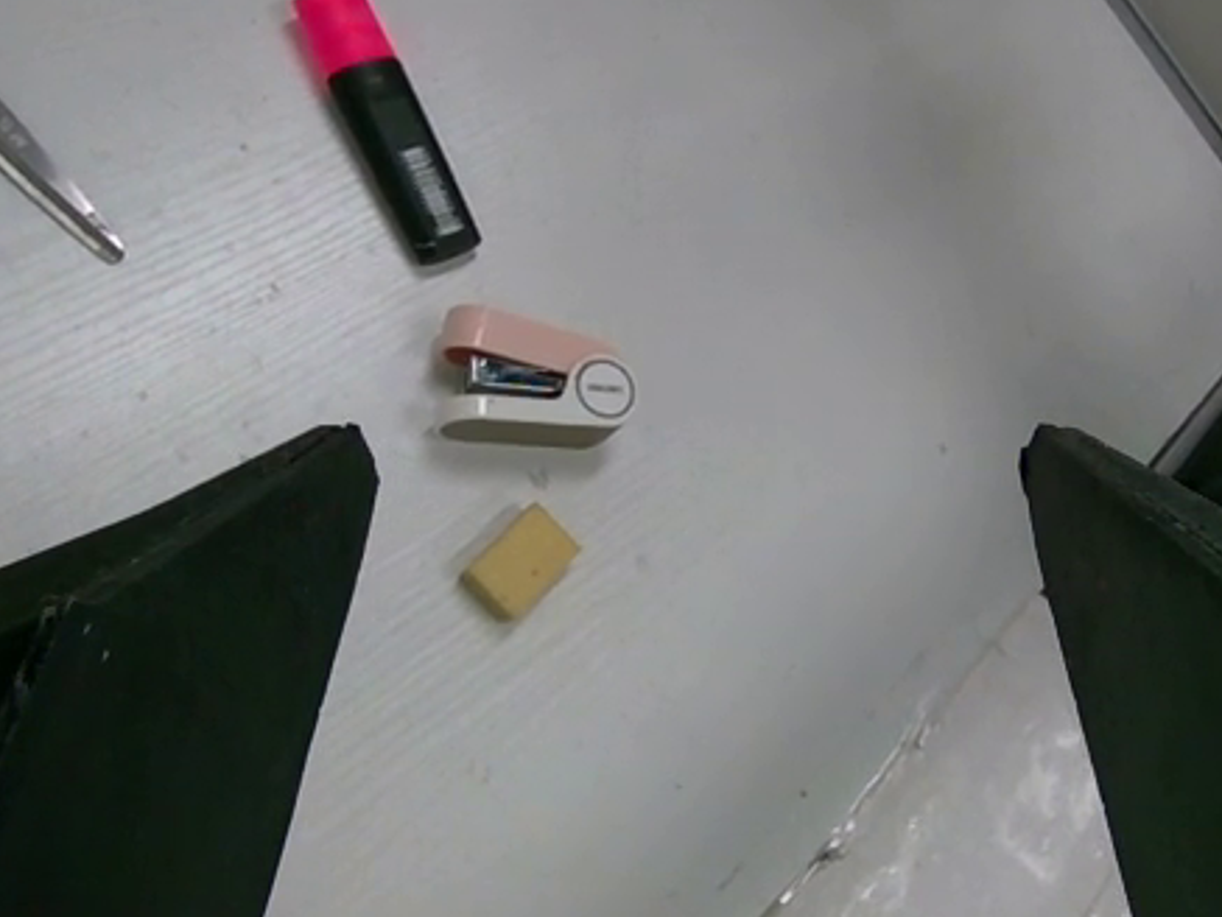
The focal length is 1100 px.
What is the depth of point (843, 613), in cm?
40.9
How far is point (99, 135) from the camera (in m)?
0.340
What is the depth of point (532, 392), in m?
0.359
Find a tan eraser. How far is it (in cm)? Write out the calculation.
Location: (529, 557)
Edge pixels: (484, 603), (561, 526)
Size in the image = sqrt((561 - 484)^2 + (603 - 526)^2) = 109 px
True size ≈ 3.4 cm
Depth = focal length * true size / size in the image = 1100 * 3.4 / 109 = 34.3 cm
